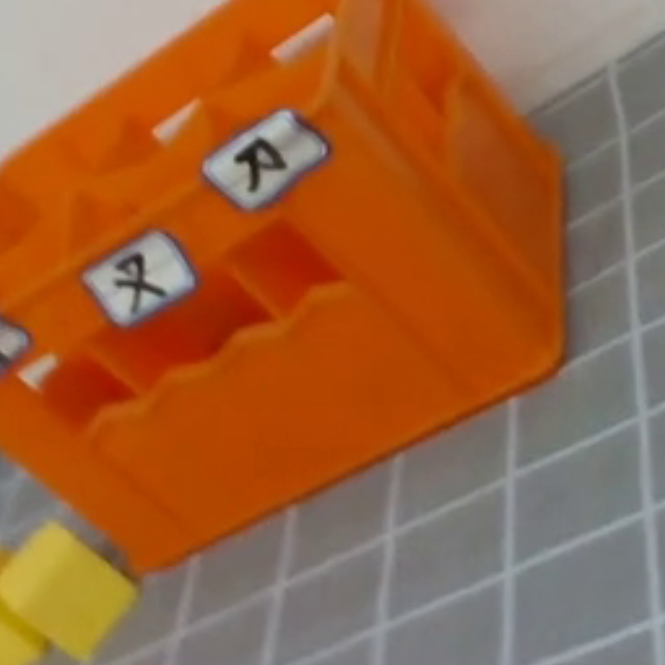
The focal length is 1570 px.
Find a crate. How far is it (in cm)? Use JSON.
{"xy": [279, 258], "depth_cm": 50.4}
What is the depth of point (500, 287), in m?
0.507
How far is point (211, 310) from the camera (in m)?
0.529
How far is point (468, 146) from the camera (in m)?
0.535
